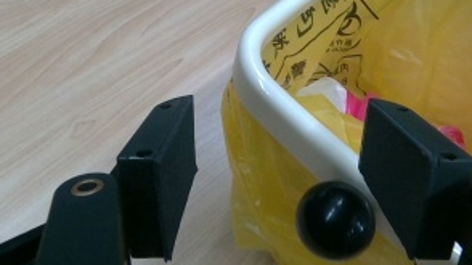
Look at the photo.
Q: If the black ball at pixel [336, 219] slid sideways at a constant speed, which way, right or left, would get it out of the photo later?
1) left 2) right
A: 1) left
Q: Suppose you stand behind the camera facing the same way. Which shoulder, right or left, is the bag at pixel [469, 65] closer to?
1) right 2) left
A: 1) right
